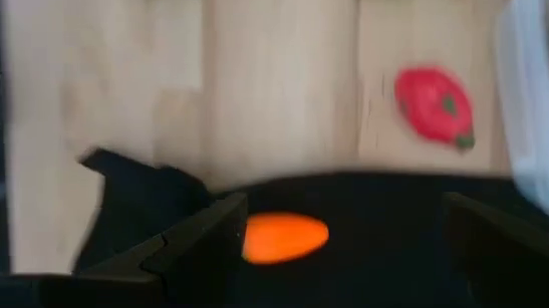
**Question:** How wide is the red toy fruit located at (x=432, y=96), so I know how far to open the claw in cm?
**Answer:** The red toy fruit located at (x=432, y=96) has a width of 4.9 centimeters.

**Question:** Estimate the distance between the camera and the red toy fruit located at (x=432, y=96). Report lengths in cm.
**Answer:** The z-distance from the camera to the red toy fruit located at (x=432, y=96) is 22.7 centimeters.

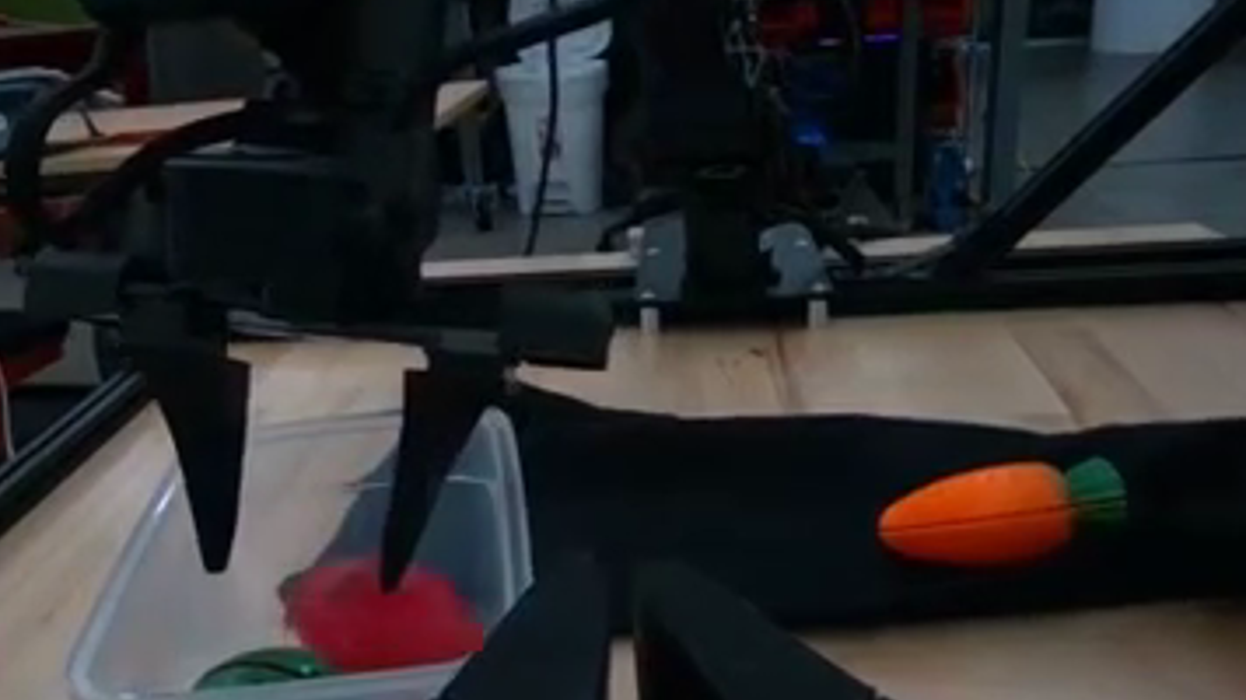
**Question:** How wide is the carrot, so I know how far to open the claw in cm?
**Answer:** The carrot has a width of 3.9 centimeters.

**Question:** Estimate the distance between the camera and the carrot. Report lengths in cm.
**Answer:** The z-distance from the camera to the carrot is 44.0 centimeters.

